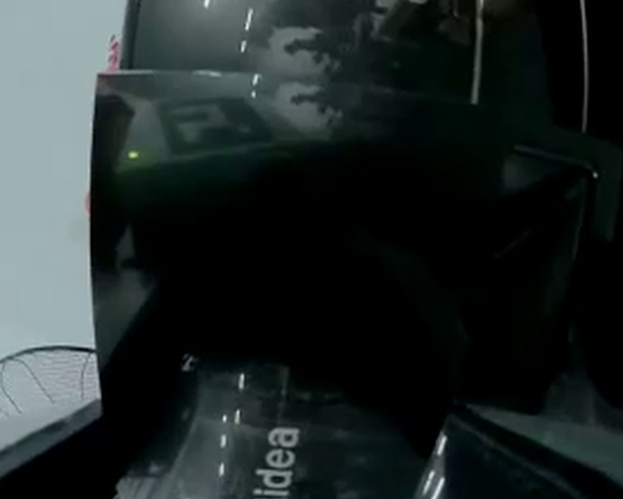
Q: Is the distance from the camera to the point at (64,312) smaller than the distance from the camera to the point at (50,86)? Write 1 for yes and 0 for no.
A: 0
Q: How far does the point at (19,389) lie from the point of view of this shot?
A: Estimated at 62.8cm.
Q: Let me know the depth of the point at (77,290).
A: It's roughly 81.6cm from the lens.
